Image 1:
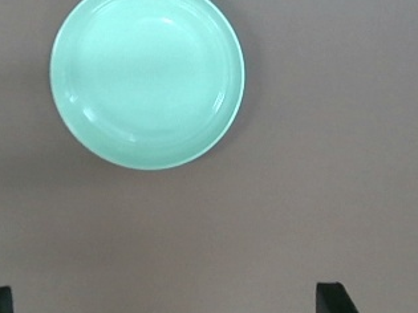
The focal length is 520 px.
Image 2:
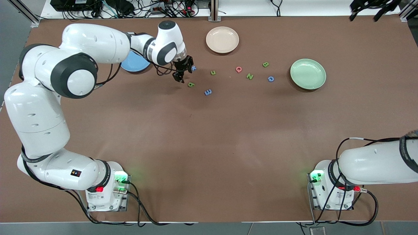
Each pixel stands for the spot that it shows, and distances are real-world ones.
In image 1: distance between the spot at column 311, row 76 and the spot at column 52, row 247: 35 cm
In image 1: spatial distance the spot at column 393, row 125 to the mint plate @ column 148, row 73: 27 cm
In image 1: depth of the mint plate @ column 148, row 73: 54 cm
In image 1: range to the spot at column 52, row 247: 60 cm
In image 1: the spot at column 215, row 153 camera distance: 57 cm
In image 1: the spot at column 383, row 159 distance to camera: 57 cm
